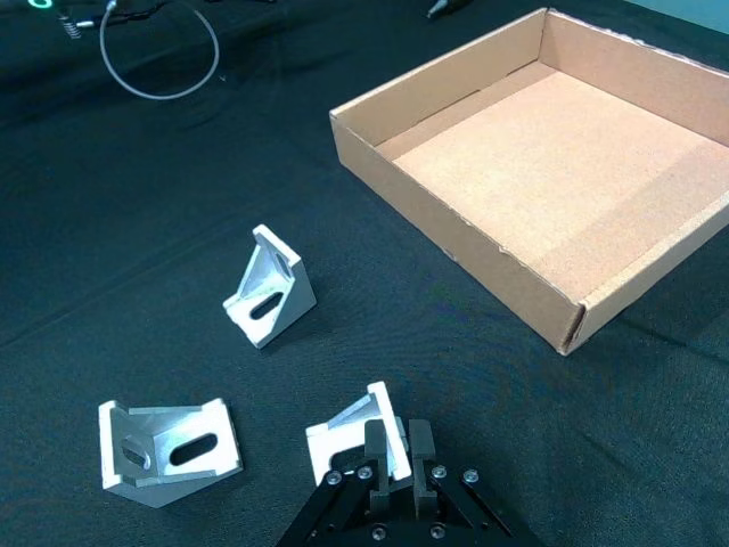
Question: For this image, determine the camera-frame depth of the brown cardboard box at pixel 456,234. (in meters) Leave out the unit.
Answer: 0.237

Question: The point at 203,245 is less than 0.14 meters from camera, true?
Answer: Nope

